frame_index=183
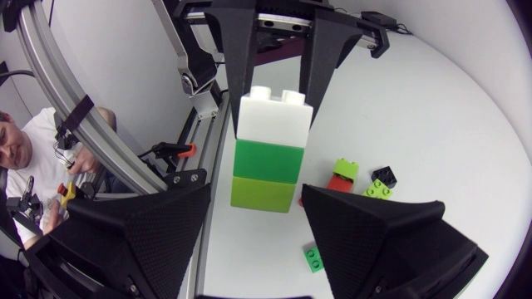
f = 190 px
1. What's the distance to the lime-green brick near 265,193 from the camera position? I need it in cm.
9.1 centimeters
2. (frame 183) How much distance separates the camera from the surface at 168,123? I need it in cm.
162.4 centimeters
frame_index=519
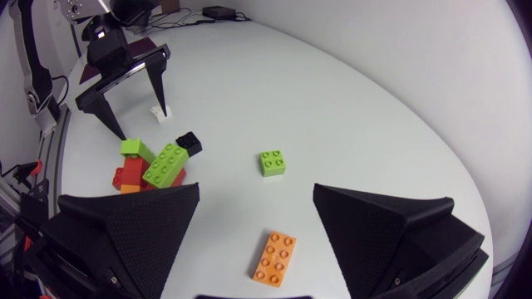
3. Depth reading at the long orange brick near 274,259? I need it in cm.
17.6 centimeters
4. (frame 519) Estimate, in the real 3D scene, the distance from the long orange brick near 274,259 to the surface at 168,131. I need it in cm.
26.9 centimeters
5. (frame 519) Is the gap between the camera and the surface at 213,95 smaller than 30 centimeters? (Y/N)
N
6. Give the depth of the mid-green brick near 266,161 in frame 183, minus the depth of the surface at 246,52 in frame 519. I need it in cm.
-47.3 centimeters
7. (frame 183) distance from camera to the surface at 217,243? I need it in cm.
26.0 centimeters
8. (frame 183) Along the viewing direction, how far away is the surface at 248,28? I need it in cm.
9.2 centimeters
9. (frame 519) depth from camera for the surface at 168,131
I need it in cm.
31.3 centimeters
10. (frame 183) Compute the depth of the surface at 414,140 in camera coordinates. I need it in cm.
27.2 centimeters
